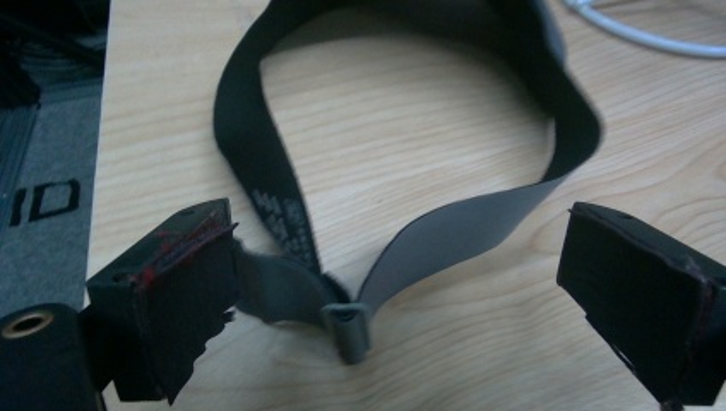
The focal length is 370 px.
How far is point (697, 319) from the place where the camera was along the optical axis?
60 mm

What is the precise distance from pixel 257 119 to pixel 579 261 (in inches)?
5.45

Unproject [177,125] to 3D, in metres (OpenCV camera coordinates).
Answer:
(-0.089, -0.038, 0.177)

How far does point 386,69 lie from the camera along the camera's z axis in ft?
0.669

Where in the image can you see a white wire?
[634,35]

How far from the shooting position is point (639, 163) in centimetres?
16.5

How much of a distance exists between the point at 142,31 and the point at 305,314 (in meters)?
0.216

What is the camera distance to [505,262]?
137 mm

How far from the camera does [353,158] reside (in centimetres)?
16.6

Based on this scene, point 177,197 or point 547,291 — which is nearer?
point 547,291

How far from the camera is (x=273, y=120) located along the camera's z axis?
17.6 centimetres

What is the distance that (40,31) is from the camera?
1031 mm

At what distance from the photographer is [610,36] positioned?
8.82 inches

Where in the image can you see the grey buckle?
[346, 329]

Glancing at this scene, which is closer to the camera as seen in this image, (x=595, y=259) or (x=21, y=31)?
(x=595, y=259)

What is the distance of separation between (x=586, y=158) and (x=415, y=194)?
6.5cm

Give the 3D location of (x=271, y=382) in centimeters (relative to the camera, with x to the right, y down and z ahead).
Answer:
(-2.8, 5.4, 11.4)

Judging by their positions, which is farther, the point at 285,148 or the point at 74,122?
the point at 74,122

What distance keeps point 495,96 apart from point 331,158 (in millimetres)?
93
